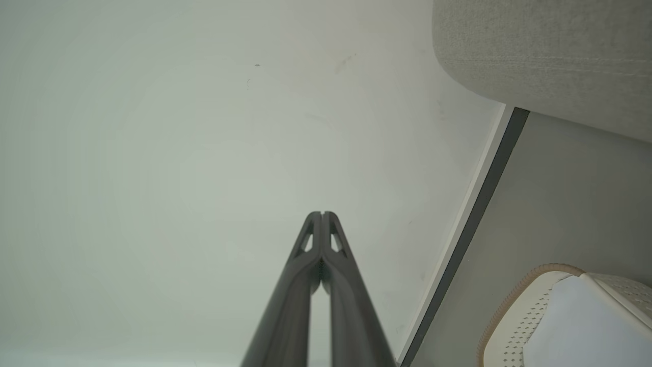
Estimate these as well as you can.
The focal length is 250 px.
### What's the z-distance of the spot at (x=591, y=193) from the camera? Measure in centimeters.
about 40.8 cm

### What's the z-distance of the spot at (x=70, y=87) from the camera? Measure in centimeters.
about 46.7 cm

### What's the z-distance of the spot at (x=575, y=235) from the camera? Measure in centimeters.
about 43.2 cm

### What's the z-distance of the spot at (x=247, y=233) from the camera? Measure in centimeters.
about 65.9 cm

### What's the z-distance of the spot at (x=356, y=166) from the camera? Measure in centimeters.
about 58.4 cm

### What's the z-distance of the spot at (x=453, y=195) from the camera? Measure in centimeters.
about 63.8 cm

